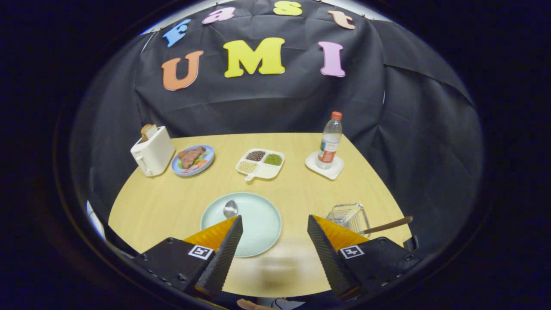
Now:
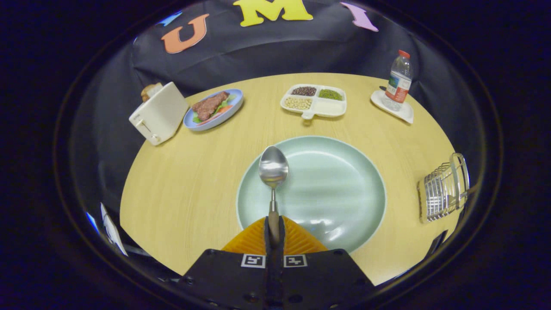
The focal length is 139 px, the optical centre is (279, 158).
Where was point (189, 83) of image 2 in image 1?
[178, 125]
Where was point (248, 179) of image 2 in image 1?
[207, 214]
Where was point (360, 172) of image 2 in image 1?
[270, 216]
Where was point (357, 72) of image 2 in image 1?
[316, 128]
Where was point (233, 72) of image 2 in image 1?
[212, 123]
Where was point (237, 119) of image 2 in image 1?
[207, 173]
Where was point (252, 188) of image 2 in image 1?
[209, 219]
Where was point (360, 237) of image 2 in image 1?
[263, 251]
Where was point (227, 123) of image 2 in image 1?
[200, 174]
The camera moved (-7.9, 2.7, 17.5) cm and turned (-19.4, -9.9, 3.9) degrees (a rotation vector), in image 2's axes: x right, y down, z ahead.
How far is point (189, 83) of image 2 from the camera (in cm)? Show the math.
Match in image 1: (178, 125)
Lens distortion: too large to triangulate
Depth ~ 55.0 cm
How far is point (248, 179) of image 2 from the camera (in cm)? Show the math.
Match in image 1: (207, 214)
Lens distortion: too large to triangulate
Depth ~ 19.3 cm
